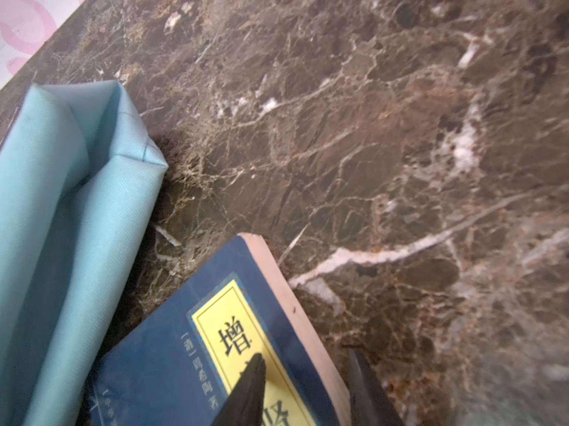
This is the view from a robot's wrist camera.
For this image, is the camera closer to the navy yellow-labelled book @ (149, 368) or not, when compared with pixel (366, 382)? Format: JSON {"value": false}
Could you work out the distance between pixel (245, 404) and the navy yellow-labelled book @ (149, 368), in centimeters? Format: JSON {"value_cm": 8.5}
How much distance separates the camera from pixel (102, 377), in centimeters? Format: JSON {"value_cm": 13.8}
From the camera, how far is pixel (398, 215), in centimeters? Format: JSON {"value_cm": 9.9}
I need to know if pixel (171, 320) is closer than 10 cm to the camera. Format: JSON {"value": false}
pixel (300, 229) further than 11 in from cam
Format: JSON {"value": false}
